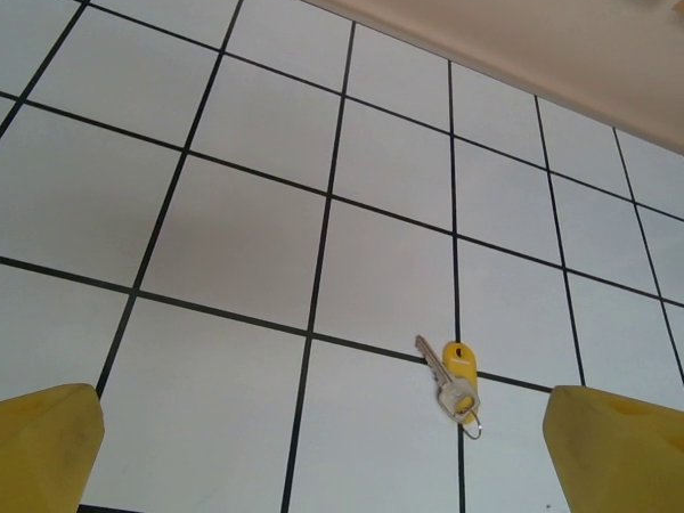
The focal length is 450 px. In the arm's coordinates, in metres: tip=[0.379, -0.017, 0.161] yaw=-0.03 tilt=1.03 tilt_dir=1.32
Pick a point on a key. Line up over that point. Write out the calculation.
Key: at (456, 382)
Going straight down, the gripper lands at: (216, 460)
Error right in the image: about 0.140 m
Error up in the image: about 0.047 m
Image right, in the arm's axes = (cos(yaw), sin(yaw)) = (cos(-0.03), sin(-0.03)) = (1.000, -0.030)
Image up, in the arm's axes = (-sin(yaw), cos(yaw)) = (0.030, 1.000)
Move = error right * image right + error up * image up = 0.140 * (1.000, -0.030) + 0.047 * (0.030, 1.000) = (0.141, 0.043) m
New position = tip + move = (0.379, -0.017) + (0.141, 0.043) = (0.520, 0.026) m
Length of the move = sqrt(0.141^2 + 0.043^2) = 0.147 m
Lined up before moving (within 0.02 m)? 0.147 >= 0.02, so no
